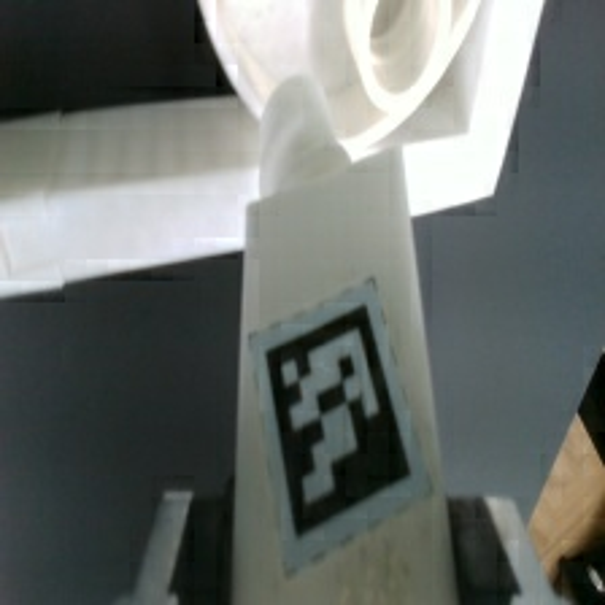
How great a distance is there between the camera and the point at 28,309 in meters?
0.181

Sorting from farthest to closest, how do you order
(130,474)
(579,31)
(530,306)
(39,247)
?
(530,306)
(130,474)
(579,31)
(39,247)

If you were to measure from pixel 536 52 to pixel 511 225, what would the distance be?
0.188 ft

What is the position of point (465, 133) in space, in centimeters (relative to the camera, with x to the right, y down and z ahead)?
(6.1, -3.6, 16.5)

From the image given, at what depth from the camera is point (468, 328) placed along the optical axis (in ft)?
0.854

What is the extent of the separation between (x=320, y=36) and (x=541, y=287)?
182 mm

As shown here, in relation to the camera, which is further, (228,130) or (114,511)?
(114,511)

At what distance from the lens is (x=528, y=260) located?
25.0 cm

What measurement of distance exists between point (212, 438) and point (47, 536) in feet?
0.314

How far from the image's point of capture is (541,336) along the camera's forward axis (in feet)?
0.926

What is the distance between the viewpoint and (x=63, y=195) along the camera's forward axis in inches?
5.50

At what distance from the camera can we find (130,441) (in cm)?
22.6

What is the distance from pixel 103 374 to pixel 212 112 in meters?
0.096

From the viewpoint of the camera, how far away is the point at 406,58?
0.155 metres

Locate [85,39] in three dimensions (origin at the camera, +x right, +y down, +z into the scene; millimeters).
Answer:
(-77, -50, 148)

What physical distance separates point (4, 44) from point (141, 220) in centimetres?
5.6

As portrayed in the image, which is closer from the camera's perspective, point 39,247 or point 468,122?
point 39,247

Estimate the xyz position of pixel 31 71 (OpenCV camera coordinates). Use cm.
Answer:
(-9.6, -4.4, 14.8)

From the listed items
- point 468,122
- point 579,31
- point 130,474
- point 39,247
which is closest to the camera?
point 39,247

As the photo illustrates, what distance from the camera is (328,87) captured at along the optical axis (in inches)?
6.45

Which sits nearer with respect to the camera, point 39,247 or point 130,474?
point 39,247

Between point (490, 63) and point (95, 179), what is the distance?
0.140 m

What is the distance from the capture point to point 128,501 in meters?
0.243
